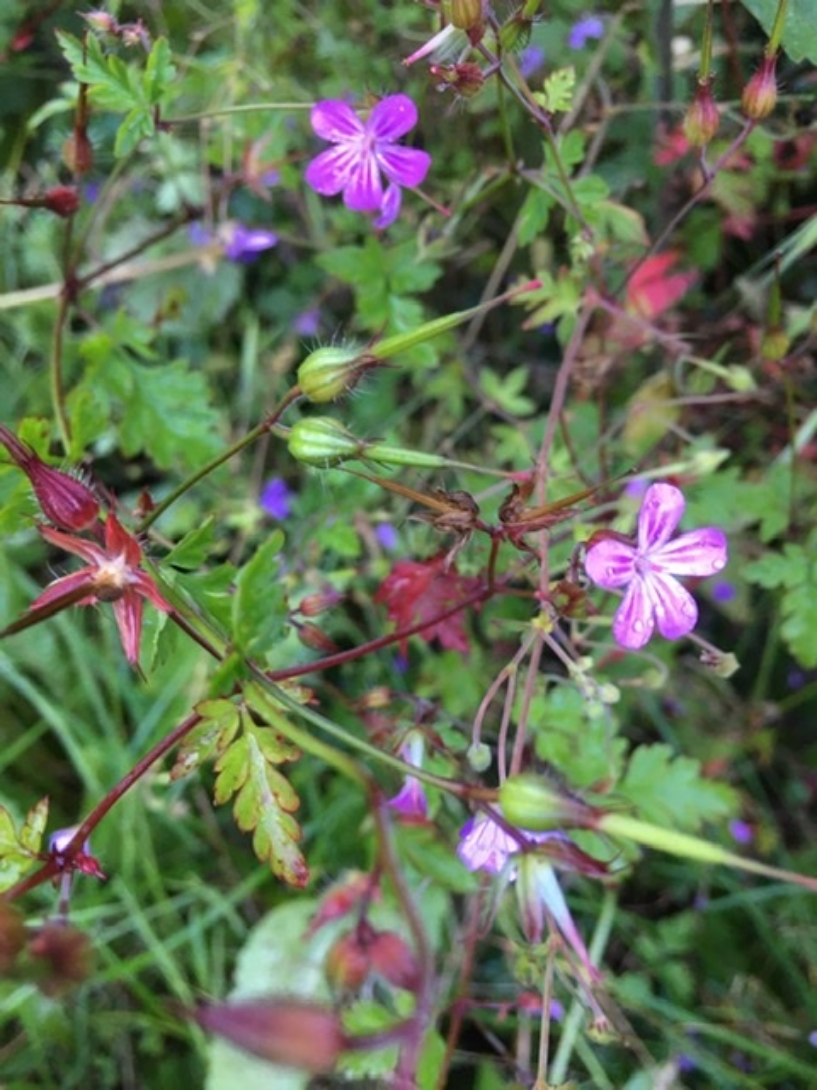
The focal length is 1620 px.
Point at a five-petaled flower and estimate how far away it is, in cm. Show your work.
Position in the image: (656, 569)
Edge pixels: (630, 649), (679, 491)
Span in the image = √((679 − 630)² + (649 − 491)²) = 165 px
Physical span ≈ 1.7 cm
Distance = focal length × physical span ÷ span in the image = 1620 × 1.7 ÷ 165 = 16.7 cm
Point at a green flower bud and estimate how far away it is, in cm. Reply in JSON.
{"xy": [542, 806], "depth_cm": 13.6}
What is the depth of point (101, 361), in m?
0.217
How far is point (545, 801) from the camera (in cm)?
13.6
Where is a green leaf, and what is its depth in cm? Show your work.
Position in the image: (262, 803)
Edge pixels: (242, 716), (297, 886)
Span in the image = √((297 − 242)² + (886 − 716)²) = 179 px
Physical span ≈ 1.8 cm
Distance = focal length × physical span ÷ span in the image = 1620 × 1.8 ÷ 179 = 16.3 cm
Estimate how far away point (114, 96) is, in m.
0.185
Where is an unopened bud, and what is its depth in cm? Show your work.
Position in the image: (279, 1031)
Edge pixels: (196, 1012), (346, 1046)
Span in the image = √((346 − 196)² + (1046 − 1012)²) = 154 px
Physical span ≈ 1.1 cm
Distance = focal length × physical span ÷ span in the image = 1620 × 1.1 ÷ 154 = 11.6 cm
